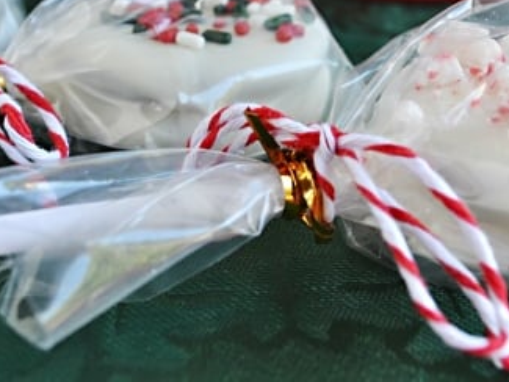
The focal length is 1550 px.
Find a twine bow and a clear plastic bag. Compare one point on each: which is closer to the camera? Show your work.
Twine bow: pixel (389, 218), depth ~ 21.9 cm
Clear plastic bag: pixel (176, 47), depth ~ 26.3 cm
Compare the depths: 21.9 < 26.3
Closer: twine bow
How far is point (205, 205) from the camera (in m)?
0.227
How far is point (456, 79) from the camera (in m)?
0.237
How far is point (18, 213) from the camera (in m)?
0.225
